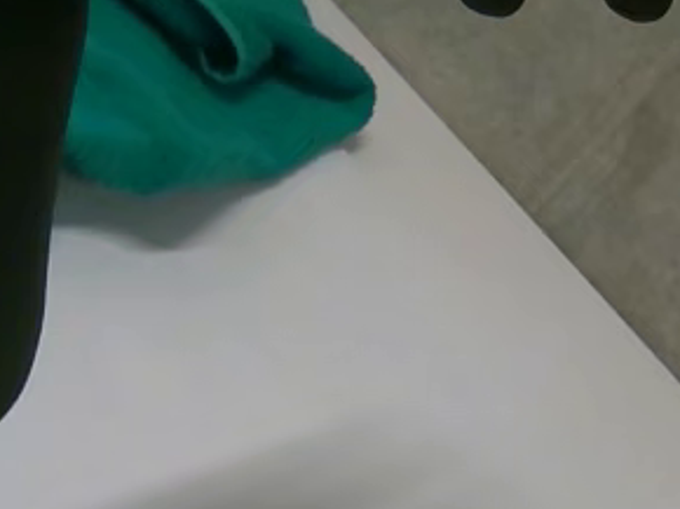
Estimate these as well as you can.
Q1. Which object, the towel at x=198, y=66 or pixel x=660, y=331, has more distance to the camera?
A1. It's pixel x=660, y=331.

